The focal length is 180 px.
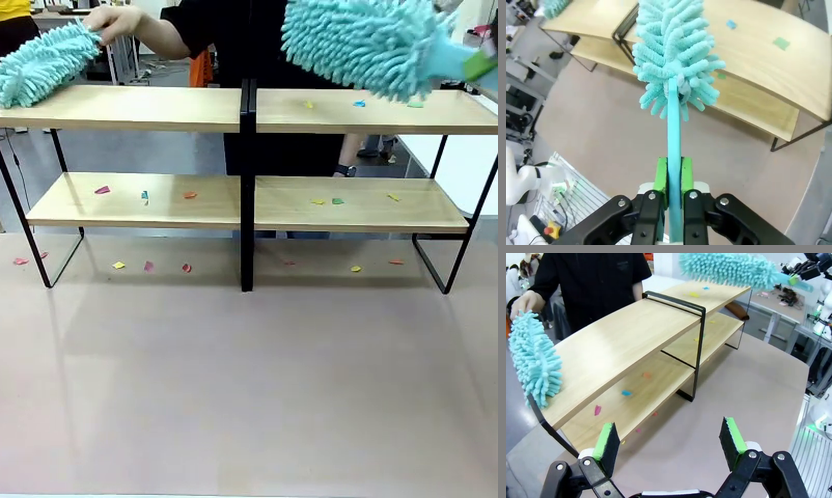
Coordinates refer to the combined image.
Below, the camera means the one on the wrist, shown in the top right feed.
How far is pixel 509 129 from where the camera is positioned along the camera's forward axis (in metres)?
1.624

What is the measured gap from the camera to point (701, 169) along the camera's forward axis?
1.848 feet

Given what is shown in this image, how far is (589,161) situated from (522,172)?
1.111 feet

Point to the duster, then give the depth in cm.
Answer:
(672,55), 16.0 cm

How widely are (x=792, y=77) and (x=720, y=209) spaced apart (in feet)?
0.829

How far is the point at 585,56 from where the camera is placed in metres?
0.597

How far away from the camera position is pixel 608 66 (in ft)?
1.824

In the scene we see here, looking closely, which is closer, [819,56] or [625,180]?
[819,56]

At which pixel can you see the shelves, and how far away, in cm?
(761, 55), 25.7 cm

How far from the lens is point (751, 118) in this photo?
1.349ft

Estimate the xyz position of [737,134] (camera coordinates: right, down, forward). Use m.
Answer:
(0.222, 0.027, 0.562)

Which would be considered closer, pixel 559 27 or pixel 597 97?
pixel 559 27

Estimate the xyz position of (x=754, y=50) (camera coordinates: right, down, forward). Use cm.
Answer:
(14.2, -12.4, 26.2)

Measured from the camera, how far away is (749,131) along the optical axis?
0.554 metres

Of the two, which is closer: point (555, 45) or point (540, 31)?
point (555, 45)

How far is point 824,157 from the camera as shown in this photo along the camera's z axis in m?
1.122

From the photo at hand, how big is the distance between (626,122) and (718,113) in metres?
0.327

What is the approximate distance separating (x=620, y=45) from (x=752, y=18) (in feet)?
0.875

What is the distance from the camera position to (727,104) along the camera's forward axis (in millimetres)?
434
